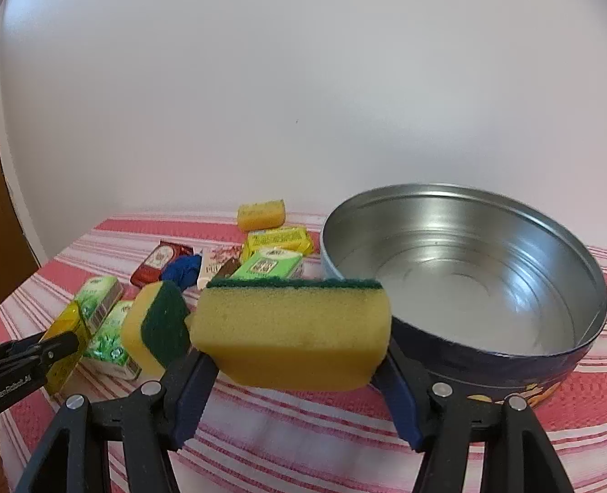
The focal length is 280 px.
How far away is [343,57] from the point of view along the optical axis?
0.30m

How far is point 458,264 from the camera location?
0.27 m

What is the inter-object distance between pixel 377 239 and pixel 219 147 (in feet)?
0.95

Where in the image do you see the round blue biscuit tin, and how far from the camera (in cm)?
(463, 266), 26.6 cm

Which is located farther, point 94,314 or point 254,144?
point 254,144

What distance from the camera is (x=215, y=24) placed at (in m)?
0.31

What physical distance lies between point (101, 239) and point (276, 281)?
0.49 metres

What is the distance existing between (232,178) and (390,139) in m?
0.25

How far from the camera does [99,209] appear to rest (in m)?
0.61

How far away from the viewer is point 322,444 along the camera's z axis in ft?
0.44

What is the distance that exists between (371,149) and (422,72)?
127 mm

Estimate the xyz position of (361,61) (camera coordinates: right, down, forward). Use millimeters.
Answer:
(74, -235, 293)

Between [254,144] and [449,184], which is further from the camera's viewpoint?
[254,144]

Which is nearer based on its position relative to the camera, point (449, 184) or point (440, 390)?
point (440, 390)

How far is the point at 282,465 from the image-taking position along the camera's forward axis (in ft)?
0.40

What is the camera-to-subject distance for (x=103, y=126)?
471 mm

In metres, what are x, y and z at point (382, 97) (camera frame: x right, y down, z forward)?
(0.101, -0.189, 0.309)

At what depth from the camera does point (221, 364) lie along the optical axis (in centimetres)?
9.7
